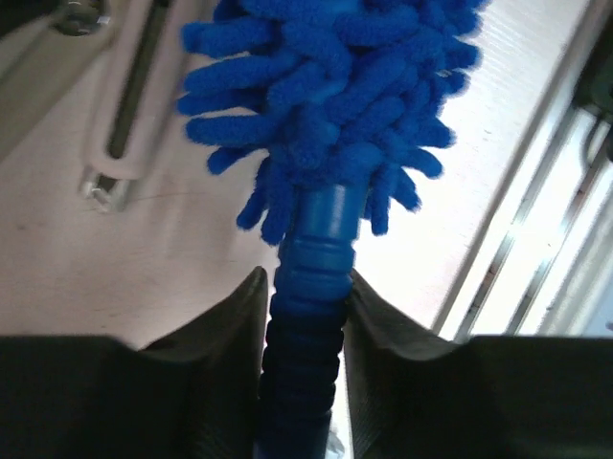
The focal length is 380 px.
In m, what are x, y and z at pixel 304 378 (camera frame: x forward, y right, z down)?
(0.113, -0.001, 0.045)

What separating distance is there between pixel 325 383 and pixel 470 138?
154mm

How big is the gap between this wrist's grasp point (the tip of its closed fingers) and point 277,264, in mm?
51

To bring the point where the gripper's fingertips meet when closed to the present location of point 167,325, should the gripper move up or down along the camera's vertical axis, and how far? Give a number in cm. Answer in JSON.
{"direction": "down", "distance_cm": 3.3}

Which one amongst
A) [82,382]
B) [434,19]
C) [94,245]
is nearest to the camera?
[82,382]

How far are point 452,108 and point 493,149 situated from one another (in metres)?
0.033

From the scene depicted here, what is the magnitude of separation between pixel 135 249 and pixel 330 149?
128mm

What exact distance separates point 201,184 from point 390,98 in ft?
0.364

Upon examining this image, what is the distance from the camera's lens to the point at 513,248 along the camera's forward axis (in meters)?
0.217

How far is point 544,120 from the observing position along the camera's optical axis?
0.206 meters

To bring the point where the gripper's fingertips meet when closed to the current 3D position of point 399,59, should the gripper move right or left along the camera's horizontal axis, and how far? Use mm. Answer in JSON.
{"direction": "right", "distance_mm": 28}

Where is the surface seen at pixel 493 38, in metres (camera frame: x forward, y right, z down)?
(0.193, 0.097, -0.099)

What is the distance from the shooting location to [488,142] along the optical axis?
0.666ft

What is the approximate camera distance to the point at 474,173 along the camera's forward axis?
0.205 meters

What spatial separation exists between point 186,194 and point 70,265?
2.65 inches

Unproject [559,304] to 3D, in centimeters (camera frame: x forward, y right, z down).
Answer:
(22.7, 15.4, 4.6)

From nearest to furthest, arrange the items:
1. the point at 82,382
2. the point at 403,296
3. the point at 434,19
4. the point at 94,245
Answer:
the point at 82,382 → the point at 434,19 → the point at 94,245 → the point at 403,296

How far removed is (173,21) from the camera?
6.37 inches

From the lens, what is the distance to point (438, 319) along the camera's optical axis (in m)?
0.219

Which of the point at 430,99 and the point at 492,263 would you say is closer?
the point at 430,99

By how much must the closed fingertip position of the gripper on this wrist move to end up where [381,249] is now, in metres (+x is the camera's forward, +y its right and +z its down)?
(0.056, 0.043, -0.007)

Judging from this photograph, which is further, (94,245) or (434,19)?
(94,245)

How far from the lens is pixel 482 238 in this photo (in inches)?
8.39

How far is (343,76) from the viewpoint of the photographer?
104mm

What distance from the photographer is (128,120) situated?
0.167 meters

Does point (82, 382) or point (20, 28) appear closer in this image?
point (82, 382)

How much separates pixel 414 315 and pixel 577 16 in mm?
182
